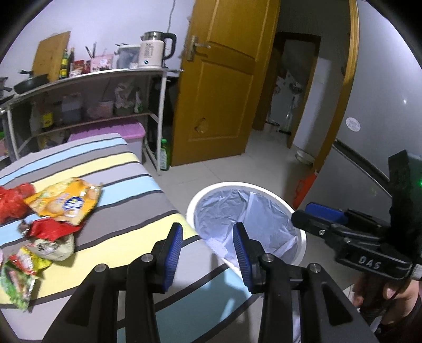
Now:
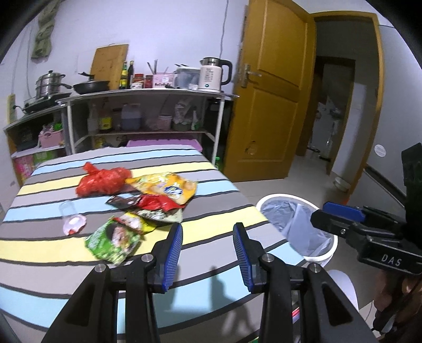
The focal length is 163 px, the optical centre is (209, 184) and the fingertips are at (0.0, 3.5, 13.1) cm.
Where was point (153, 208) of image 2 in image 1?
[44, 237]
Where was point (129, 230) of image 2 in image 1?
[21, 273]
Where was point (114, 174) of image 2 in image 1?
[16, 194]
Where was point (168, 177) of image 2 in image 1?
[71, 185]
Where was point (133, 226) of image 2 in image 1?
[25, 265]
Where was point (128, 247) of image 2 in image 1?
[26, 292]
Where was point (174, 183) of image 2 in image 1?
[77, 192]
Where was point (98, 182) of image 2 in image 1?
[5, 207]
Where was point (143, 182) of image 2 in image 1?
[43, 198]
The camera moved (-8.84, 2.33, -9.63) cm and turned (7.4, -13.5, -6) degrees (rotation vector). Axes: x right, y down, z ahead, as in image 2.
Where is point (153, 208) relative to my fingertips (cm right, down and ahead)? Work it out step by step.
Same point in image 1: (44, 237)
Lens distortion: too large to triangulate
Depth by eye ≈ 24.2 cm
Right of the camera ≈ -8.7 cm
Down from the camera ≈ 3.8 cm
Offset = (right, down, depth) − fingertips = (-8.7, 3.8, 24.2) − (0.0, 3.5, 13.1) = (-8.7, 0.3, 11.1) cm
Between the fingers? no
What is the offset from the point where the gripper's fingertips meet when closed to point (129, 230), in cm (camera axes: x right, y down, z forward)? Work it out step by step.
Same point in image 1: (21, 273)
Lens distortion: too large to triangulate
Depth by eye ≈ 18.6 cm
Right of the camera ≈ -10.2 cm
Down from the camera ≈ 6.0 cm
Offset = (right, down, depth) − fingertips = (-10.2, 6.0, 18.6) − (0.0, 3.5, 13.1) = (-10.2, 2.5, 5.5) cm
Between the fingers? no
